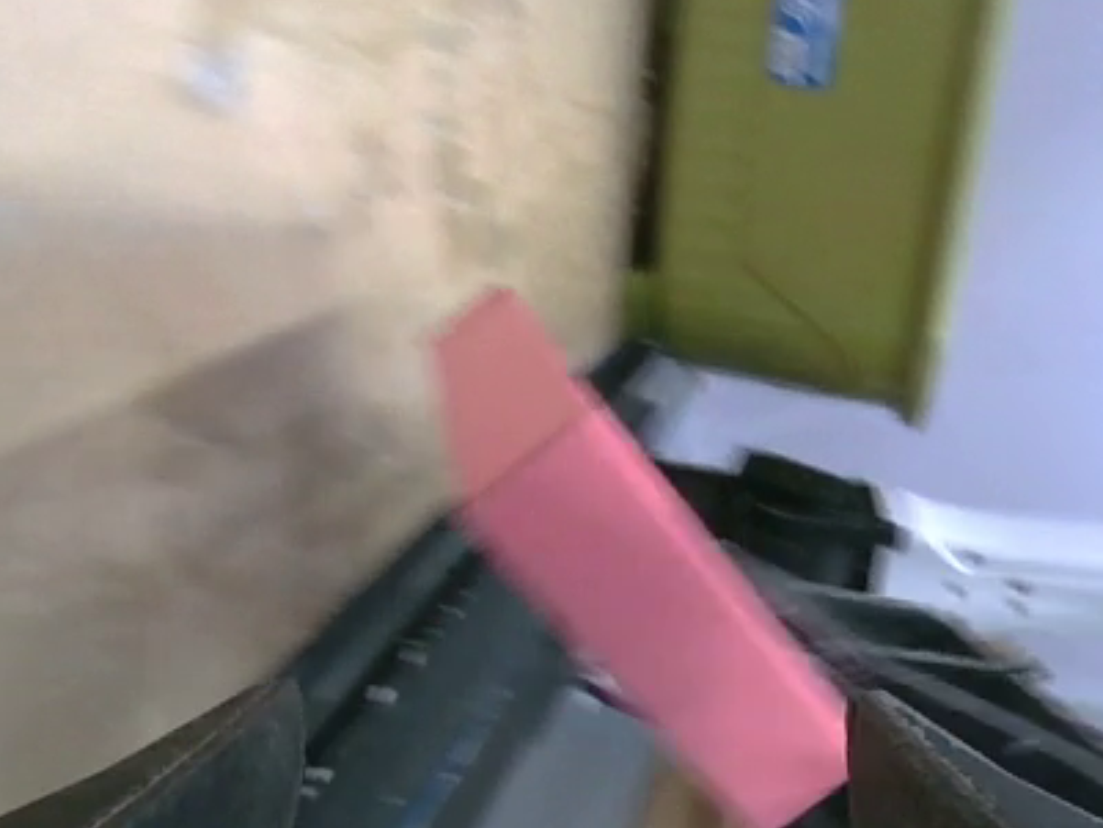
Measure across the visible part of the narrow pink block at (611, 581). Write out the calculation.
Real size: about 2.9 cm
Edge pixels: (555, 627), (694, 515)
Size in pixels = sqrt((694 - 555)^2 + (627 - 515)^2) = 179 px
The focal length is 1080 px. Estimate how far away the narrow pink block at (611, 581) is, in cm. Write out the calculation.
Depth = focal length * real size / size in pixels = 1080 * 2.9 / 179 = 17.5 cm
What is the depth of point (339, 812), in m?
0.304
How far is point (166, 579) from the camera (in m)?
0.215
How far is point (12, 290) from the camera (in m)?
0.166
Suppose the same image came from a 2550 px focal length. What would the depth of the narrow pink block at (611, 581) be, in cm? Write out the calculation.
Depth = focal length * real size / size in pixels = 2550 * 2.9 / 179 = 41.3 cm
